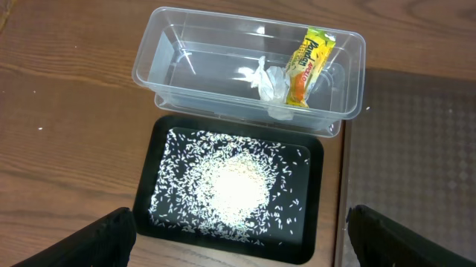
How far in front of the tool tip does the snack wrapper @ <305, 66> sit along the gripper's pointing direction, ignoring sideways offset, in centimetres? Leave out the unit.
31.8

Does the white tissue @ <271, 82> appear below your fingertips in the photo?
no

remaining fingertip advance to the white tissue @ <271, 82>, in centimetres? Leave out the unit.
31.2

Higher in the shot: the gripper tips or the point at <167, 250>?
the gripper tips

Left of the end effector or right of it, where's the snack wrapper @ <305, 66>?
right

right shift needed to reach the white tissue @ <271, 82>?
yes

